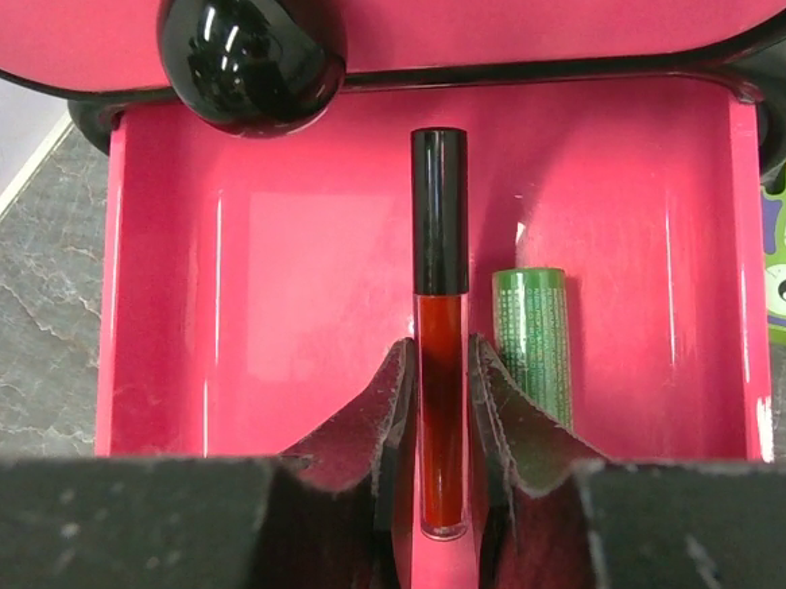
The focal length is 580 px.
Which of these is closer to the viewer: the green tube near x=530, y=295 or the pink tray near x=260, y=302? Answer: The green tube is closest.
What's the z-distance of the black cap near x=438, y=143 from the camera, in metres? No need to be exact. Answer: 0.13 metres.
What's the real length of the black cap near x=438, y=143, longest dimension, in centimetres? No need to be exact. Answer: Around 4 centimetres, longest side.
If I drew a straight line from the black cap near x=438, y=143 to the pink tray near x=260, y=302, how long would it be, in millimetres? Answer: Roughly 88 millimetres.
